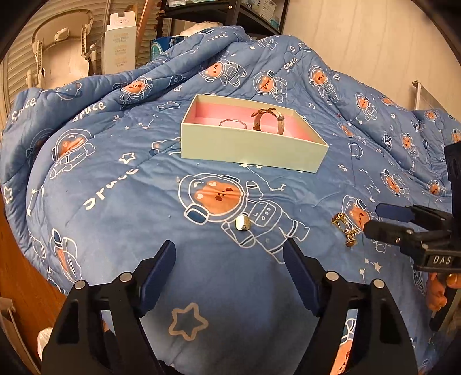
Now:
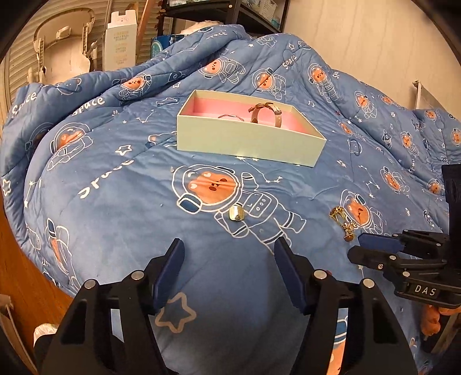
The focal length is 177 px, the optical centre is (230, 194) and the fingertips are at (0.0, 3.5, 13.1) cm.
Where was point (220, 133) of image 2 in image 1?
[224, 141]
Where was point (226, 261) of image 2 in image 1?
[232, 270]
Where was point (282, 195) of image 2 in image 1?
[286, 203]
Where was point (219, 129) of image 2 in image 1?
[223, 137]
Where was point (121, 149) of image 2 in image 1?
[124, 157]
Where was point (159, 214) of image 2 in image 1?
[166, 225]
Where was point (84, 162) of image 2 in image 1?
[87, 170]
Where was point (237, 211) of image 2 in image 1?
[243, 221]
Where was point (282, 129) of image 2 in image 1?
[285, 136]
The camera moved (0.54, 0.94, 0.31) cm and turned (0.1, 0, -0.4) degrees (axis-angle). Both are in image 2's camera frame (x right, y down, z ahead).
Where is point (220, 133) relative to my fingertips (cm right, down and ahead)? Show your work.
Match in image 1: (224, 141)
Lens distortion: small
Corrected for the turn = (224, 141) rotated by (-0.1, 0, 0.4) degrees = (224, 141)
Shift in y = 141 − 133 = 8 px, too small to triangulate
Estimated depth ≈ 20.4 cm
Right of the camera ≈ -1.1 cm
Down from the camera ≈ -7.3 cm
From the fingertips = (right, down, depth) − fingertips = (-1.1, -7.3, 20.4) − (0.0, 3.5, 13.1) = (-1.1, -10.8, 7.3) cm
Between the fingers? no
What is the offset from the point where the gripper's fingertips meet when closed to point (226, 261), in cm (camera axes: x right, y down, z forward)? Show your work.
Match in image 1: (232, 270)
Lens distortion: too large to triangulate
Estimated depth ≈ 11.8 cm
Right of the camera ≈ -0.3 cm
Down from the camera ≈ 4.7 cm
From the fingertips = (right, down, depth) − fingertips = (-0.3, 4.7, 11.8) − (0.0, 3.5, 13.1) = (-0.3, 1.2, -1.3) cm
Between the fingers? yes
